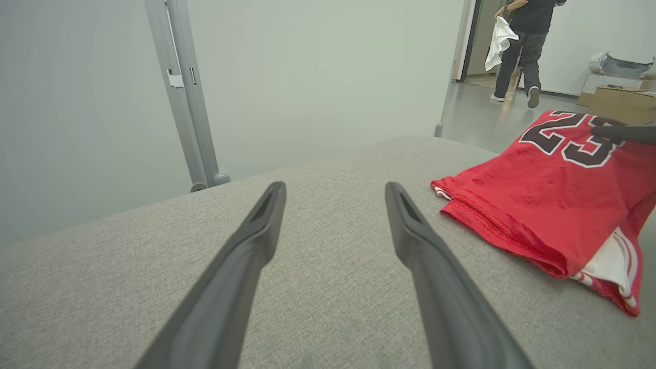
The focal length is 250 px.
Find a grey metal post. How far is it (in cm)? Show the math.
Position in the image: (181, 97)
Edges: (167, 96), (201, 87)
Size in pixels = √((201 - 167)² + (96 - 87)²) = 35 px
Actual size ≈ 7.3 cm
Depth = focal length · actual size / size in pixels = 250 · 7.3 / 35 = 52.1 cm
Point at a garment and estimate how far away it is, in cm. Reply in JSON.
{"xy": [554, 199], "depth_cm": 25.9}
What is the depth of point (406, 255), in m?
0.082
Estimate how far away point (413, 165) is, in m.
0.413
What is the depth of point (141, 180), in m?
0.553
